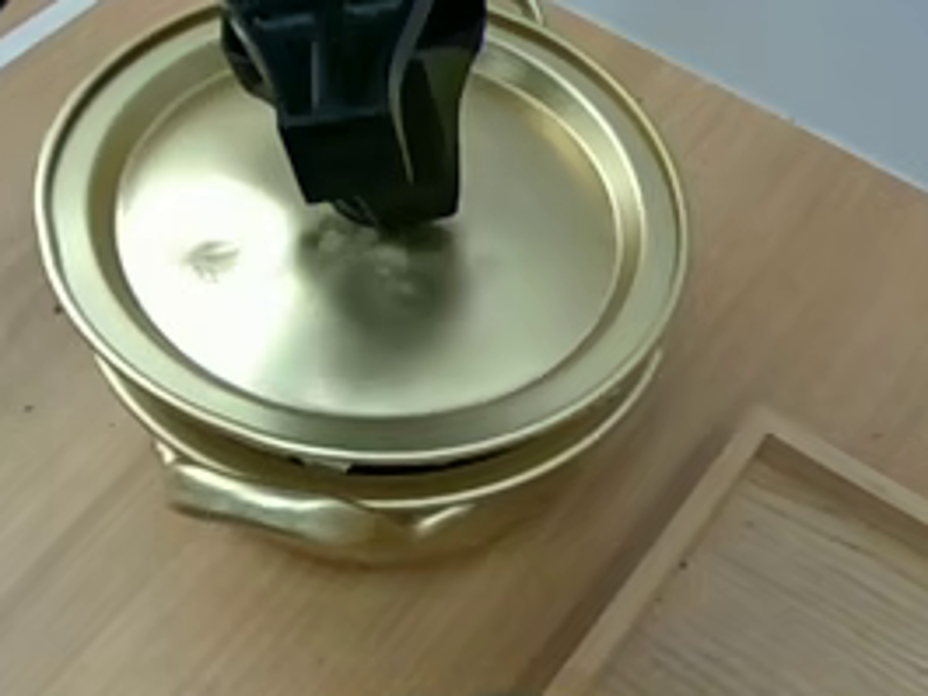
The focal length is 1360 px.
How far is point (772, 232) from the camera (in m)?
0.505
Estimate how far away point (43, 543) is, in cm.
39.7
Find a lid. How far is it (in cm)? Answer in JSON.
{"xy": [330, 341], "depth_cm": 34.7}
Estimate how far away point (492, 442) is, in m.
0.336
